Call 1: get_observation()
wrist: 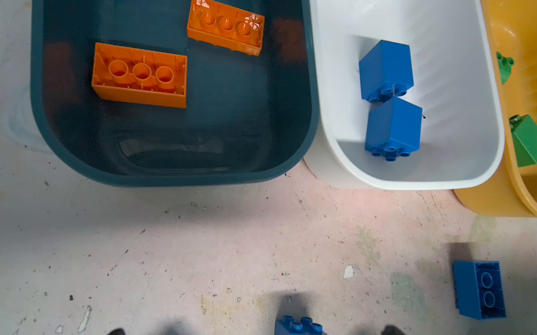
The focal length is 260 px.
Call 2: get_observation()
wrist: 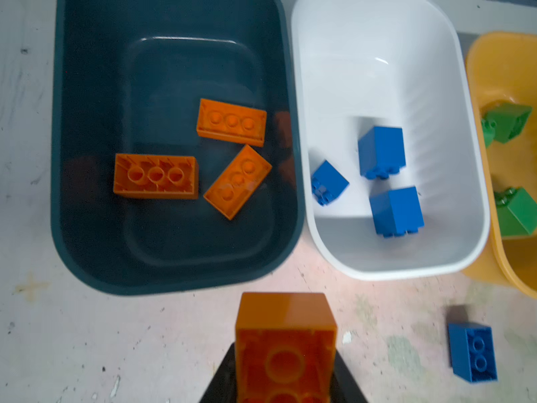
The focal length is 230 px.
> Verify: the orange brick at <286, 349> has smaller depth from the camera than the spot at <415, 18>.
yep
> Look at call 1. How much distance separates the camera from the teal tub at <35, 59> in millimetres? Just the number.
131
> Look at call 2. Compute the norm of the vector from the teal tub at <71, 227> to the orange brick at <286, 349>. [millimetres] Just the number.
162
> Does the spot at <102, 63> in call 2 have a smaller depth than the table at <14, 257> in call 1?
nope
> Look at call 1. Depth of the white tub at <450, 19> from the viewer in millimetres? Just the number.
262
